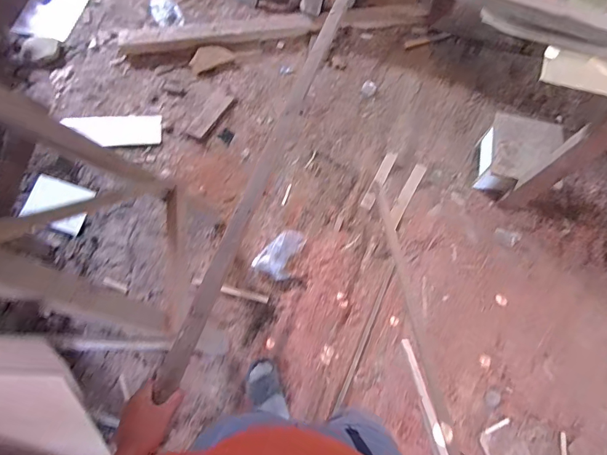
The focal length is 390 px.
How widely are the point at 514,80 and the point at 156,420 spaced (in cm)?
197.1

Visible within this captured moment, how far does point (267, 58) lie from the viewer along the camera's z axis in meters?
1.860

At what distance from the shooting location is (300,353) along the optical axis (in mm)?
1438

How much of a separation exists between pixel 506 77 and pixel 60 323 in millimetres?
2181

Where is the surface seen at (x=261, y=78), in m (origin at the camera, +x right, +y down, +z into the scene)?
(-0.199, -0.704, 1.835)

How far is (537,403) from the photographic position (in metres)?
1.397

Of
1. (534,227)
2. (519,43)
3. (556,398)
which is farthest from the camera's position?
(519,43)

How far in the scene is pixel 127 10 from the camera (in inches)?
76.89

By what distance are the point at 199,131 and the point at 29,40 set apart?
0.892m

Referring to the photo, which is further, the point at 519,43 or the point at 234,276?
the point at 519,43

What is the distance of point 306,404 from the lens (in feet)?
4.532

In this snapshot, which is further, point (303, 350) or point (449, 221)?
point (449, 221)

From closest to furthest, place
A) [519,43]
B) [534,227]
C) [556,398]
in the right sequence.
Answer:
1. [556,398]
2. [534,227]
3. [519,43]

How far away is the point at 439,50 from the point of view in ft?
6.168

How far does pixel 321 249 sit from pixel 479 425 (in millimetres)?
851

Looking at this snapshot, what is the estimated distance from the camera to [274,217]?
5.380ft

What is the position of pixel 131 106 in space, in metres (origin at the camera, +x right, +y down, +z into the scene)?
(-0.784, -0.551, 1.775)

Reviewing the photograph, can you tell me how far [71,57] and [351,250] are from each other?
1.583 meters

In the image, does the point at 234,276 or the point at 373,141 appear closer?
the point at 234,276

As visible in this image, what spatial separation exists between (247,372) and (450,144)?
127.6 centimetres

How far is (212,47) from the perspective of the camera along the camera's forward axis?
1.900 metres

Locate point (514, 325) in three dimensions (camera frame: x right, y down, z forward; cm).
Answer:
(79.8, 37.2, 147.4)

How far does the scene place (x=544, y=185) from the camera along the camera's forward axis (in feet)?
4.557
